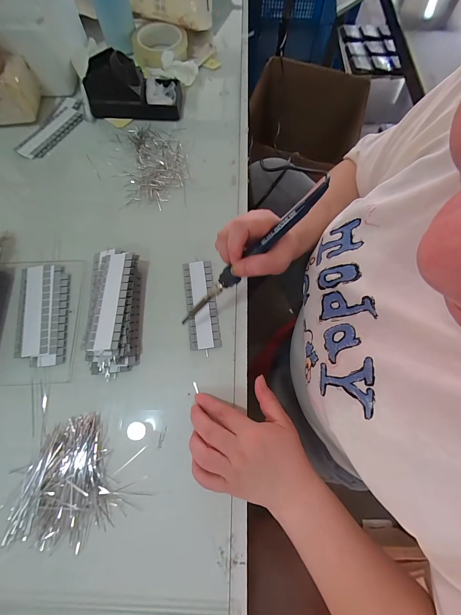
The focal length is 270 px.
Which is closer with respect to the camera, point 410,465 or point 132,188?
point 410,465

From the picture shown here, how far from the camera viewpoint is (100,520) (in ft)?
0.94

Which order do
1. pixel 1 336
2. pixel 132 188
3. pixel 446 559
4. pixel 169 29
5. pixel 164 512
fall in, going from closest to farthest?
pixel 446 559, pixel 164 512, pixel 1 336, pixel 132 188, pixel 169 29

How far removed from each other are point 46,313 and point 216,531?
0.33 metres

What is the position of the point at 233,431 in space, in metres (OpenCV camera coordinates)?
(0.003, 0.131, 0.286)

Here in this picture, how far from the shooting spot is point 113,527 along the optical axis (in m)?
0.28

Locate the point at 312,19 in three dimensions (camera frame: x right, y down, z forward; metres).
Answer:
(0.439, -1.547, 1.457)

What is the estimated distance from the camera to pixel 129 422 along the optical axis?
1.050ft

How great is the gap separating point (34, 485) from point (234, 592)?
0.24 m

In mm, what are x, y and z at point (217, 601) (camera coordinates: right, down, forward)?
(-13, 292, 270)

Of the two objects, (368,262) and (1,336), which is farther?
(1,336)

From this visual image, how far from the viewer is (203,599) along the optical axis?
0.27 m

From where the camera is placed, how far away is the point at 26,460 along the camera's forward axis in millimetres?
306

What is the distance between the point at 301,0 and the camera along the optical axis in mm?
1291

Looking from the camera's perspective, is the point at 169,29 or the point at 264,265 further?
the point at 169,29

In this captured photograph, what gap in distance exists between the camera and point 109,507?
0.954 ft

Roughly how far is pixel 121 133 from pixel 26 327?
14.55 inches

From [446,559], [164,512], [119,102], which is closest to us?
[446,559]

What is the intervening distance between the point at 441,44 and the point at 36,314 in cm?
146.3

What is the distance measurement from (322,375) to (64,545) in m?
0.32

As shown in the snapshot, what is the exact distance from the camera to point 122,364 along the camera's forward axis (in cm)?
33.3

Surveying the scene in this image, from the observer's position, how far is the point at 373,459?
0.756 ft

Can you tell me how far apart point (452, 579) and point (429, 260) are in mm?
258
